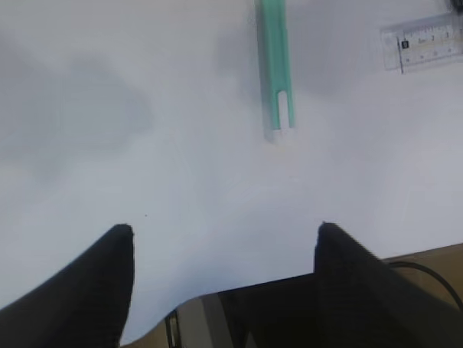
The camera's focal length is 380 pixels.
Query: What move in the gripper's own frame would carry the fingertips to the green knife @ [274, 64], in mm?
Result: 34 mm to the right, 37 mm up and 152 mm forward to reach the green knife @ [274, 64].
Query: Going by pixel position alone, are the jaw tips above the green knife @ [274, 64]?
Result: No.
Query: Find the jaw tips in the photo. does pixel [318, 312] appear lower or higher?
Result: Pixel [318, 312] is lower in the photo.
